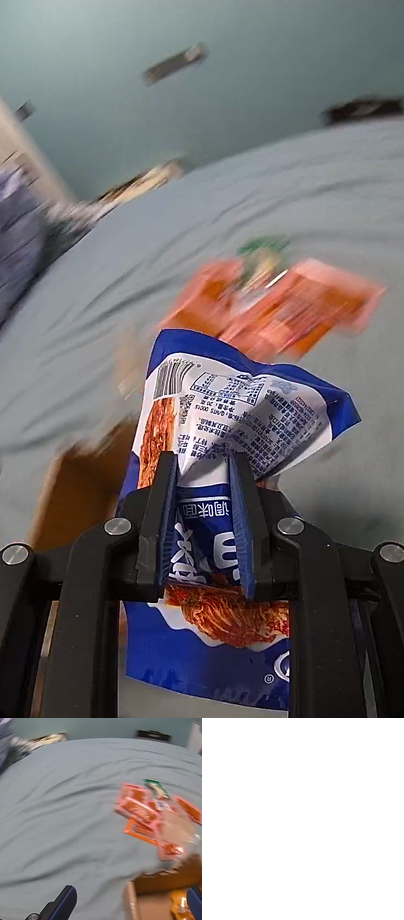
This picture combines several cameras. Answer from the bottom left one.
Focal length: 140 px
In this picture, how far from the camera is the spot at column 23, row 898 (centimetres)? 21.8
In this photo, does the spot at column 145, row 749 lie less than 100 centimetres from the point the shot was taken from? yes
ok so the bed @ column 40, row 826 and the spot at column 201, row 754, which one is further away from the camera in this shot spot at column 201, row 754
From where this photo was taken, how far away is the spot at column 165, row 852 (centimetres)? 26.1
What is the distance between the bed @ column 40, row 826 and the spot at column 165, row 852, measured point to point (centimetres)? 29.5
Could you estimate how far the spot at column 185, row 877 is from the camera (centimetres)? 18.1
